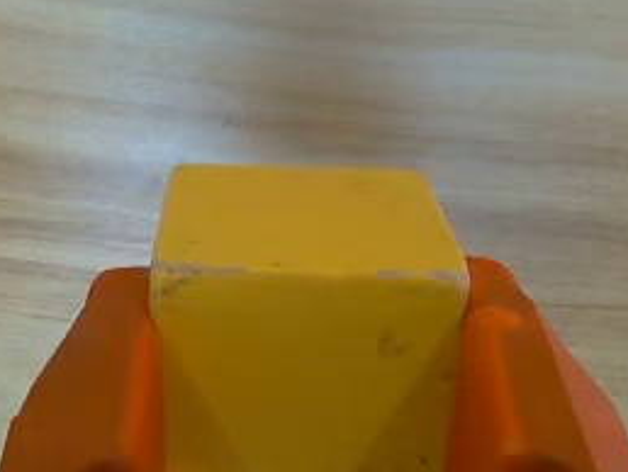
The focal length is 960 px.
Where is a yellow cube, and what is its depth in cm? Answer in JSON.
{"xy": [305, 283], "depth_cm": 12.4}
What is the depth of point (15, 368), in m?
0.264
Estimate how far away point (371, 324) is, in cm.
12.6
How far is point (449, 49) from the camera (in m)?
0.233
